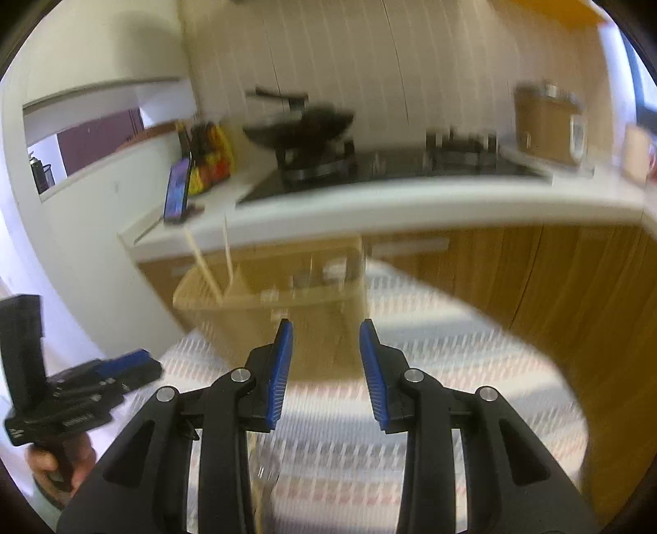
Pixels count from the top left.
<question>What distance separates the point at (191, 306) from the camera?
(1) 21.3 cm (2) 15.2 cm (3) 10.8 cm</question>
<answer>(1) 21.3 cm</answer>
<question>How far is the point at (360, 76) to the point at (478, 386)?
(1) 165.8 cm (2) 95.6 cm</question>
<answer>(2) 95.6 cm</answer>
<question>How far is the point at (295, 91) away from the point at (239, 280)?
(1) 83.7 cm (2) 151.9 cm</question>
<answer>(1) 83.7 cm</answer>
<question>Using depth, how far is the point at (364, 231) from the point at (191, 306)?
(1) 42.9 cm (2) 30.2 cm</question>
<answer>(2) 30.2 cm</answer>
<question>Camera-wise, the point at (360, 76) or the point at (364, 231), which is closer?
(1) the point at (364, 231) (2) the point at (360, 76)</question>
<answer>(1) the point at (364, 231)</answer>
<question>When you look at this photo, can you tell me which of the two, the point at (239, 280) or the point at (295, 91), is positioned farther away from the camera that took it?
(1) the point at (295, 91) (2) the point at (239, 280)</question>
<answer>(1) the point at (295, 91)</answer>
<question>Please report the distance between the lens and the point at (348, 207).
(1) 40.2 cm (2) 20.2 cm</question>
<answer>(1) 40.2 cm</answer>
